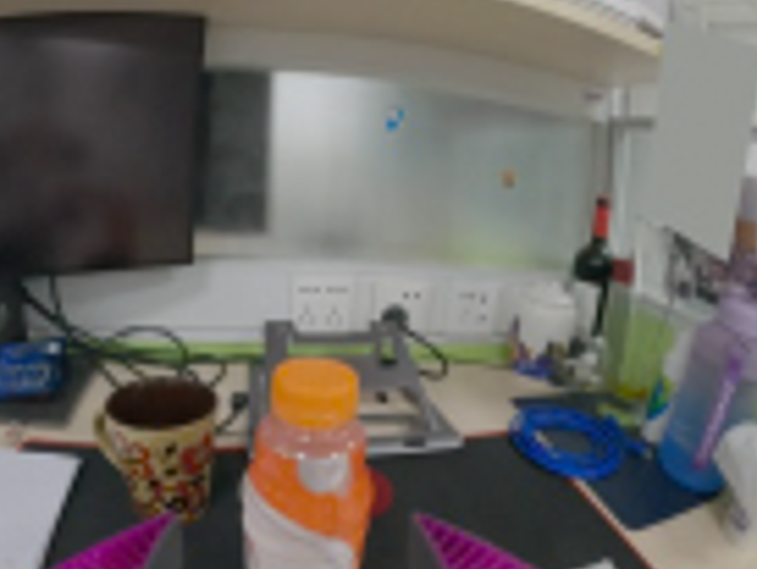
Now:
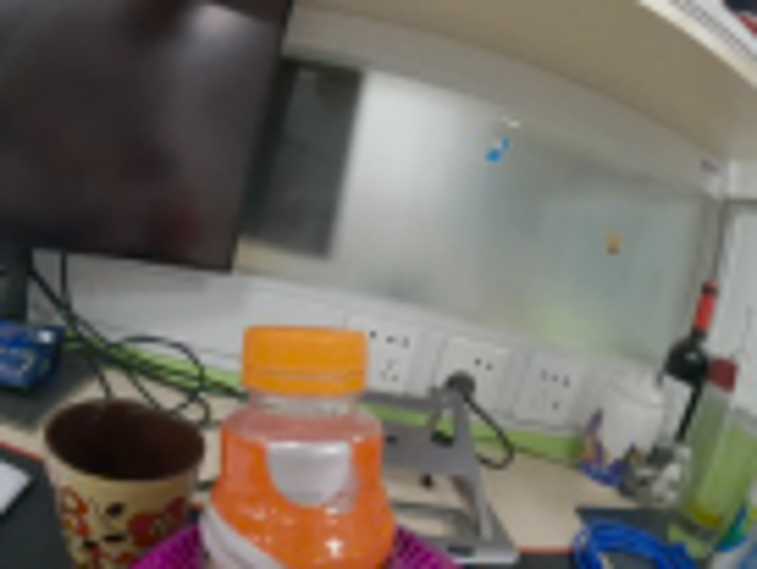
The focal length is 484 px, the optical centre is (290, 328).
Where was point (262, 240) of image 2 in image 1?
[209, 227]
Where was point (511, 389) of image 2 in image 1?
[438, 312]
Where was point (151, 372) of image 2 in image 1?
[143, 357]
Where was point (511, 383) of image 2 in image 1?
[438, 307]
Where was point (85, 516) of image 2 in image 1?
[149, 461]
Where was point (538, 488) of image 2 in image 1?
[477, 388]
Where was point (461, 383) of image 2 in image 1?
[396, 315]
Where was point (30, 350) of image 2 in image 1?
[43, 362]
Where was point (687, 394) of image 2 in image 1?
[596, 293]
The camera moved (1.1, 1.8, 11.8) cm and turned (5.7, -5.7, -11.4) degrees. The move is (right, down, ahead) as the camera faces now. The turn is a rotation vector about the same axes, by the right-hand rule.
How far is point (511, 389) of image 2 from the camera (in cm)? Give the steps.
Match in image 1: (438, 312)
Lens distortion: too large to triangulate
Estimated depth ≈ 53.2 cm
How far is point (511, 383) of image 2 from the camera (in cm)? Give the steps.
Match in image 1: (438, 307)
Lens distortion: too large to triangulate
Estimated depth ≈ 53.0 cm
